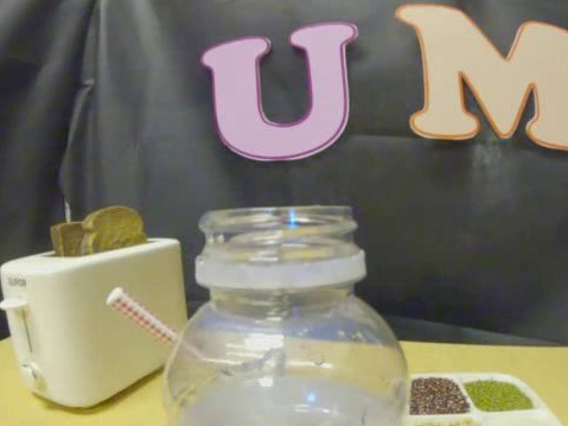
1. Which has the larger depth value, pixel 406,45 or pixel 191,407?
Pixel 406,45
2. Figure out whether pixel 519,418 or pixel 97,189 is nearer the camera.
Pixel 519,418
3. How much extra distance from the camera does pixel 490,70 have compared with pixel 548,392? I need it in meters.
0.269 m
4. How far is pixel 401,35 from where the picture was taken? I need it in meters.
0.607 m
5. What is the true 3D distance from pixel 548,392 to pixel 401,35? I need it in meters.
0.656 m
